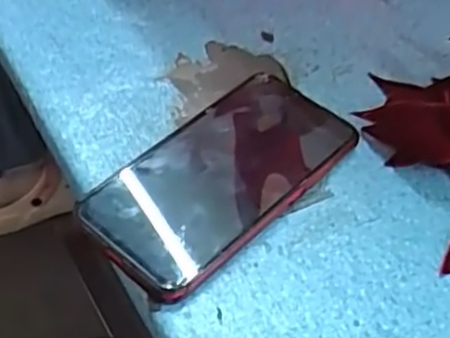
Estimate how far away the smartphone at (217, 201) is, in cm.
36.6
